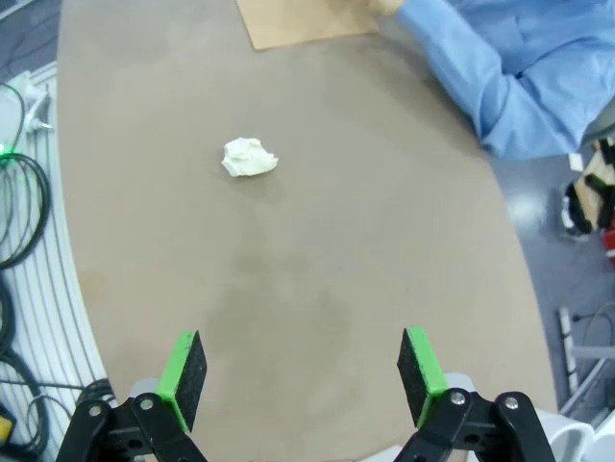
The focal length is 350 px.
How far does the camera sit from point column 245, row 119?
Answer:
43.1 cm
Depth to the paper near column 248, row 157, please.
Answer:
41.5 cm
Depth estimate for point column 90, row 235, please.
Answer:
38.1 cm
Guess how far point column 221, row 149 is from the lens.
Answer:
42.0 cm
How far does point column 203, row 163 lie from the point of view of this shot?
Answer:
41.4 cm
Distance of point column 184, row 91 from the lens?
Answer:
42.7 cm
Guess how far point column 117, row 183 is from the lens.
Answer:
39.6 cm
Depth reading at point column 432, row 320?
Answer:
42.3 cm
